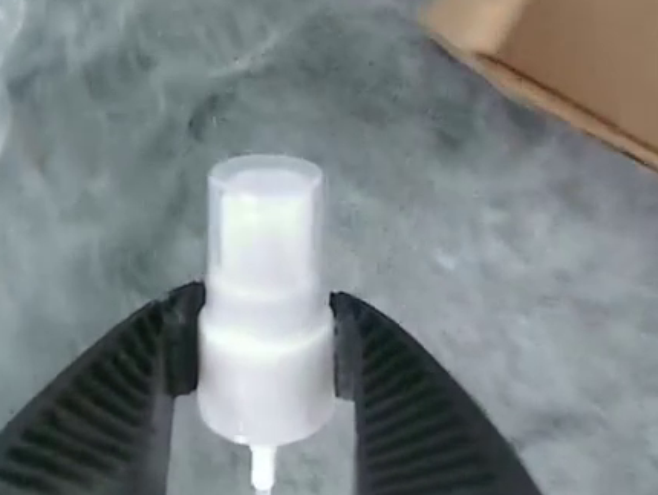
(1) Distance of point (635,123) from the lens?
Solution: The camera is 17.6 cm from point (635,123).
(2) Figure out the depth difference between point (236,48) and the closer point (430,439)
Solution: Approximately 6.2 cm.
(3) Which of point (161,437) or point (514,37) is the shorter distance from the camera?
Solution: Point (161,437).
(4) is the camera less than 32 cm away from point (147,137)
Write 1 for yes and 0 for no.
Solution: 1
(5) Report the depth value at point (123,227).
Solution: Roughly 17.8 cm.
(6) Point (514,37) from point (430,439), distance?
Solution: I get 11.0 cm.
